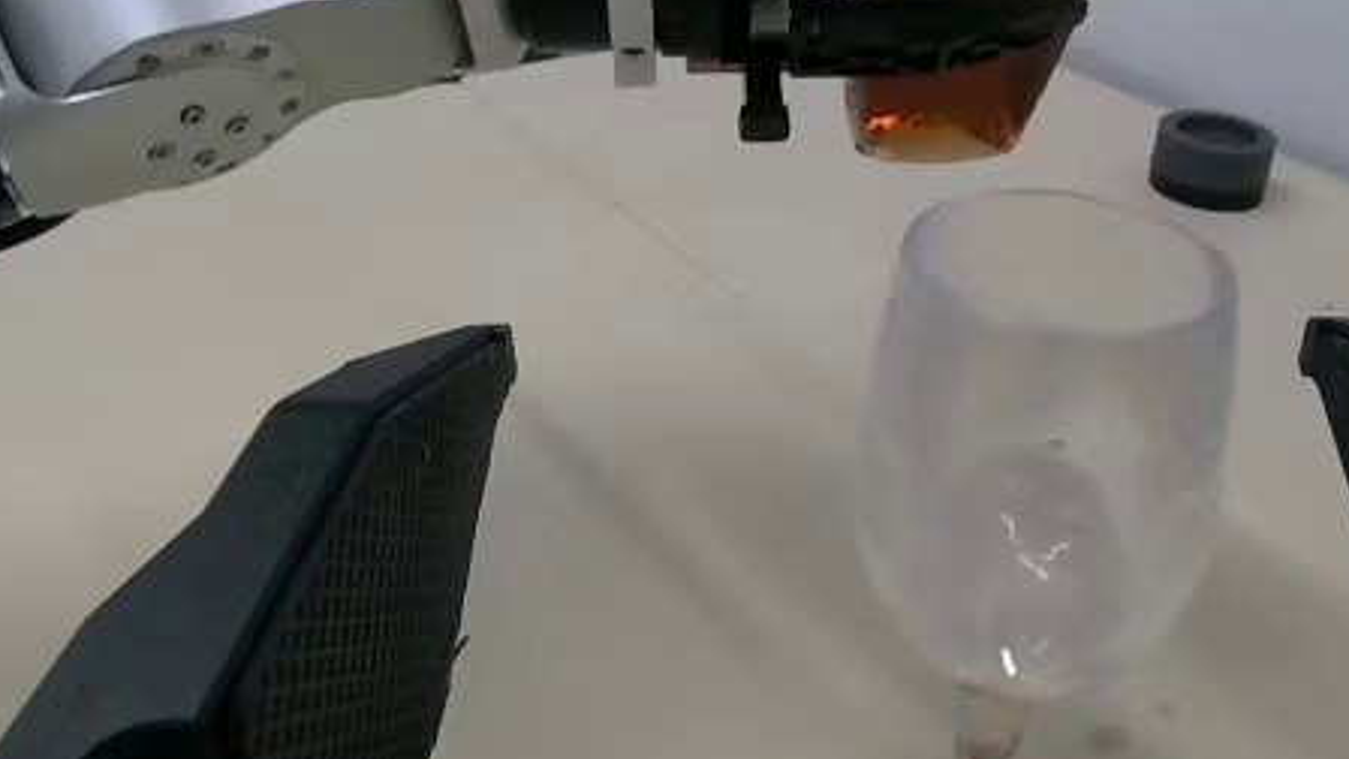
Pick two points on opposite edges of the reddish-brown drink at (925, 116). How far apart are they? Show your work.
Real size ≈ 5.2 cm
Edges: (855, 134), (1045, 88)
Size in pixels = √((1045 − 855)² + (134 − 88)²) = 195 px
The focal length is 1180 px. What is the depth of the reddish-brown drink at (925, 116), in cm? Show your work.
Depth = focal length × real size ÷ size in pixels = 1180 × 5.2 ÷ 195 = 31.5 cm
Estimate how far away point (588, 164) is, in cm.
61.9
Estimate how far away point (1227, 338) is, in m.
0.21
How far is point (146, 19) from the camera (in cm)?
24.2
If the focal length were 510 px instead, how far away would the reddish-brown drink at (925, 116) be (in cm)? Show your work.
Depth = focal length × real size ÷ size in pixels = 510 × 5.2 ÷ 195 = 13.6 cm
